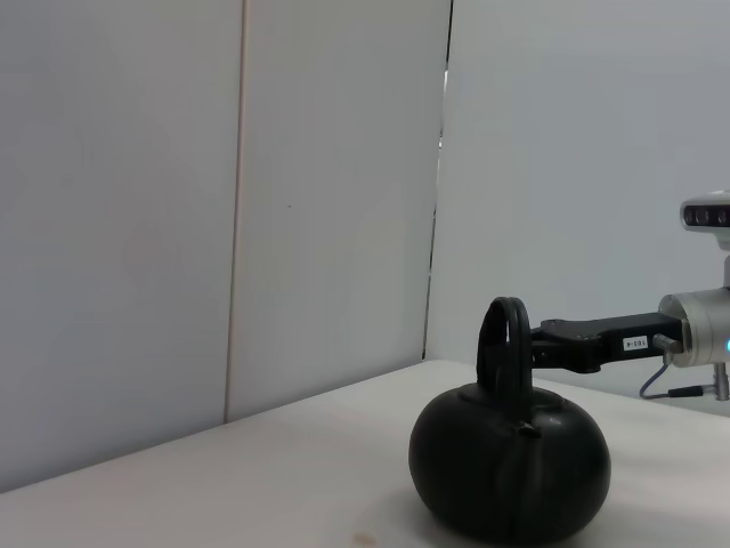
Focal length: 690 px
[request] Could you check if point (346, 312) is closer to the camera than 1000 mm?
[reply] yes
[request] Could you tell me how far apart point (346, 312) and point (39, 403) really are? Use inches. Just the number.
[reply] 15.1
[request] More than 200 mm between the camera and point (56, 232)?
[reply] yes
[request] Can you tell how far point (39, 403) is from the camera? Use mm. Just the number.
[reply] 508
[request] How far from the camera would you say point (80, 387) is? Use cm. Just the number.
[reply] 53.4
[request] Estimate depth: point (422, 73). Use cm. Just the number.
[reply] 90.2
